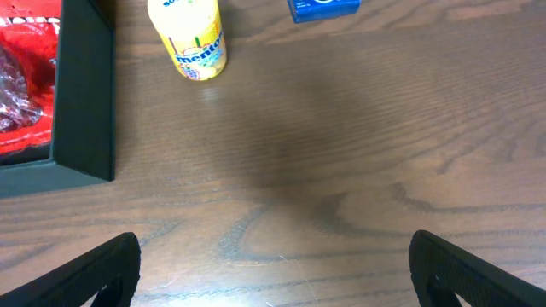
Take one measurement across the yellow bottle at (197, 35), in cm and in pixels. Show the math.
Actual span ≈ 5.2 cm
Edges: (164, 42), (223, 31)
Span in pixels = √((223 - 164)² + (42 - 31)²) = 60 px
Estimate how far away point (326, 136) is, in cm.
28.5
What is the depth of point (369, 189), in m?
0.270
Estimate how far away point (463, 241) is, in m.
0.259
